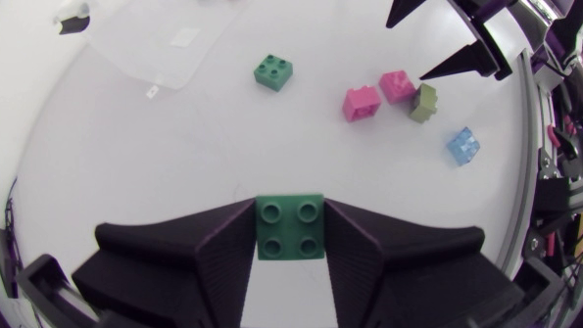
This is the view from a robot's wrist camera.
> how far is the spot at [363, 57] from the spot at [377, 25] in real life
7.8 cm.
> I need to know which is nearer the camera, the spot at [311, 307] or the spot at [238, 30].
The spot at [311, 307].
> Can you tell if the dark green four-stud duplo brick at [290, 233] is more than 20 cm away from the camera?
No.
